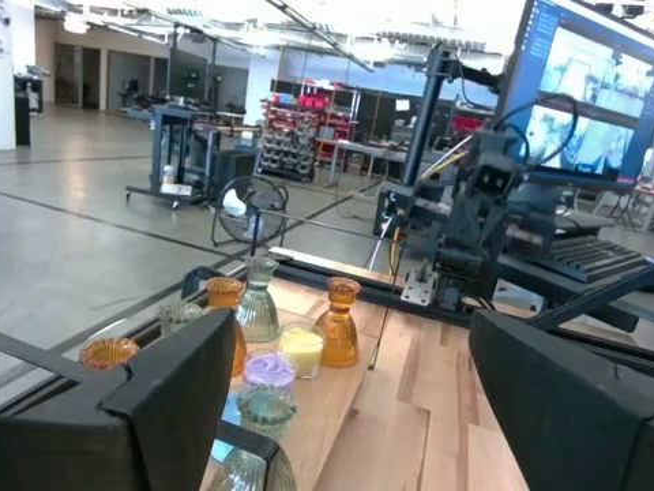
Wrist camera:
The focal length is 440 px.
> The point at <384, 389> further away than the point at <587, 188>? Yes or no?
no
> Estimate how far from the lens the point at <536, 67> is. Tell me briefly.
Estimated at 33.0 inches.
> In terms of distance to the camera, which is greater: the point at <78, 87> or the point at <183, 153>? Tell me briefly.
The point at <78, 87> is further away.
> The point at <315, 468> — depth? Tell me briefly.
Maybe 13.1 inches.
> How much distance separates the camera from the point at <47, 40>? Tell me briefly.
Estimated at 161.3 inches.
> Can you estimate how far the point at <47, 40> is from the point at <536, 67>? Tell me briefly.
Roughly 187.0 inches in a straight line.
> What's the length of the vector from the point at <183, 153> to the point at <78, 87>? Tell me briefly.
Close to 96.4 inches.
